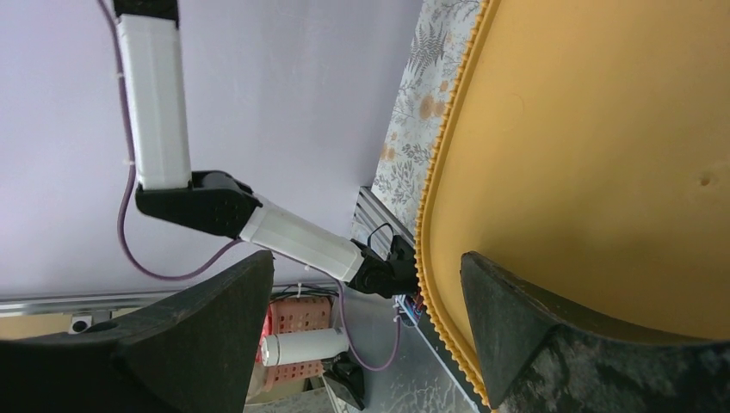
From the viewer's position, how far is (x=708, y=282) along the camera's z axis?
8.5cm

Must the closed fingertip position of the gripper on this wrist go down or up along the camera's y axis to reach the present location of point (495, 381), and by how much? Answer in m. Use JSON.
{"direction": "down", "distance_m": 0.032}

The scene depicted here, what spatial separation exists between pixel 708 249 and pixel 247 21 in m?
0.74

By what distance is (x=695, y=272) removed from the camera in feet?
0.28

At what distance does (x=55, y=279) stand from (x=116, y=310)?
129mm

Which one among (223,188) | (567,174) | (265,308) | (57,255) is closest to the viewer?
(567,174)

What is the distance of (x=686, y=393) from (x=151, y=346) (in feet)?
0.27

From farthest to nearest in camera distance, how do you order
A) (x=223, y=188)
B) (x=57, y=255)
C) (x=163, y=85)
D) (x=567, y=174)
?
(x=57, y=255) → (x=223, y=188) → (x=163, y=85) → (x=567, y=174)

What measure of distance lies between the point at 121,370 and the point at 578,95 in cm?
13.4

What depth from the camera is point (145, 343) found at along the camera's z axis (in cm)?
6.5

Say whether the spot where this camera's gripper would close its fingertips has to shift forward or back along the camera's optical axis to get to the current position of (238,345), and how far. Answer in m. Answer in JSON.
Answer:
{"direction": "back", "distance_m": 0.039}

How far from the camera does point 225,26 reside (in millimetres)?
655

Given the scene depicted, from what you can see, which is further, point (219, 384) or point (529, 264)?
point (529, 264)

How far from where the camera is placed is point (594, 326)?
0.241 feet

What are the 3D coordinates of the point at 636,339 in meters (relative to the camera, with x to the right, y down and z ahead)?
(0.044, 0.021, 0.060)

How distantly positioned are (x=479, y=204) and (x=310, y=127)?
0.70 metres

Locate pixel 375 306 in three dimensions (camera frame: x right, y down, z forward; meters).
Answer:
(0.016, 0.213, 0.829)

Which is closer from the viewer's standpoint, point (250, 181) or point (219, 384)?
point (219, 384)

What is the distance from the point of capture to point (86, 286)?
2.546 feet

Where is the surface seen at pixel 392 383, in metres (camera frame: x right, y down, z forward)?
(0.048, 0.351, 0.755)

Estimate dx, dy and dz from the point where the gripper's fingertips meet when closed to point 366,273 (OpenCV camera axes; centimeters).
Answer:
(-0.3, 8.1, 44.9)

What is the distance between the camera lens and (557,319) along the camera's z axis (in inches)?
3.06

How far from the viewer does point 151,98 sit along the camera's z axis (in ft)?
1.30

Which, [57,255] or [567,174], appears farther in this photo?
[57,255]

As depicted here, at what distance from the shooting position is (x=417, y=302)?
66.2 centimetres

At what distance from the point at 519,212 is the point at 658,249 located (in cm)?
4.5

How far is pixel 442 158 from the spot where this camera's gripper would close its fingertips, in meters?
0.06
